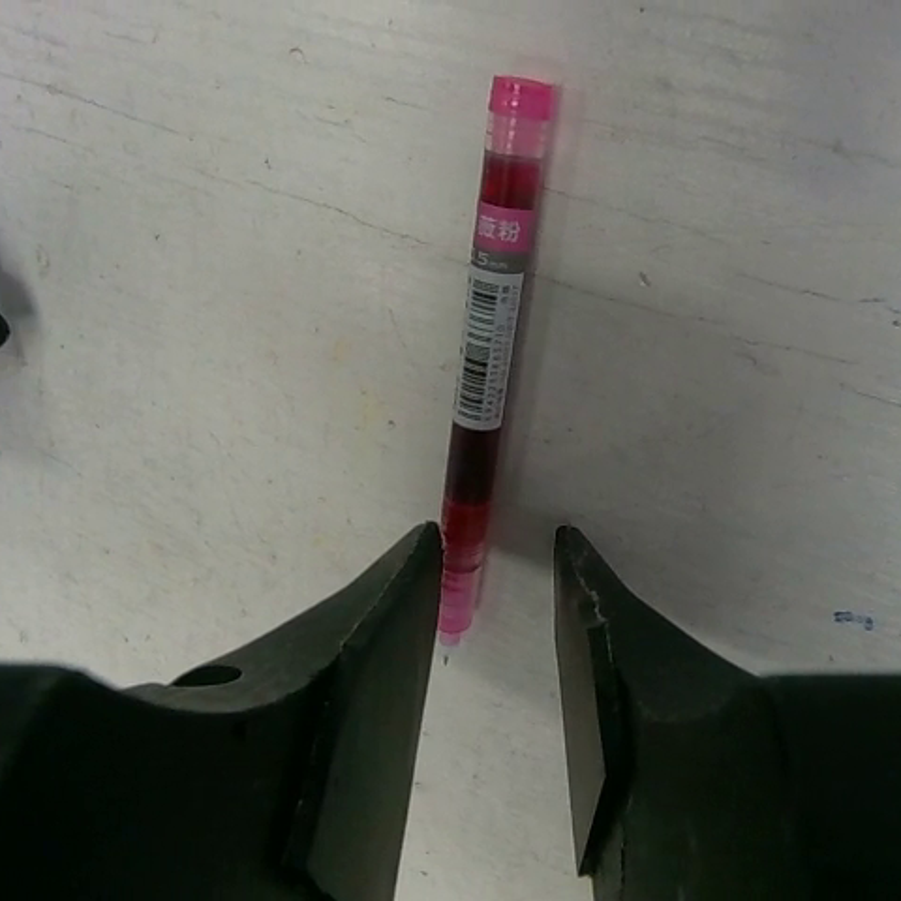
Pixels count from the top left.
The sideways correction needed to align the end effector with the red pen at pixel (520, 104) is 5 mm to the right.
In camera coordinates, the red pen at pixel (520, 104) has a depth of 111 mm.
